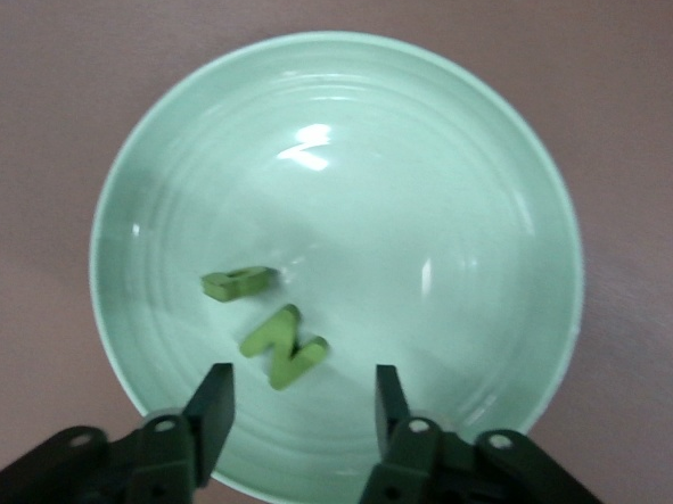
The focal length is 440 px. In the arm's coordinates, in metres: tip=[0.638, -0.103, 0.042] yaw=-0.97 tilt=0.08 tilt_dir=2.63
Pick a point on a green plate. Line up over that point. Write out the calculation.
Green plate: at (418, 164)
Spot straight below the gripper: (314, 360)
Offset right in the picture ≈ 0.047 m
Offset up in the picture ≈ 0.088 m
Picture right, in the arm's axes = (cos(yaw), sin(yaw)) = (cos(-0.97), sin(-0.97)) = (0.565, -0.825)
Picture up, in the arm's axes = (-sin(yaw), cos(yaw)) = (0.825, 0.565)
Move = offset right × picture right + offset up × picture up = 0.047 × (0.565, -0.825) + 0.088 × (0.825, 0.565) = (0.099, 0.011) m
Goal = tip + move = (0.638, -0.103) + (0.099, 0.011) = (0.737, -0.092) m
Length of the move = √(0.099² + 0.011²) = 0.100 m
Lined up before moving (within 0.02 m)? 0.100 ≥ 0.02, so no
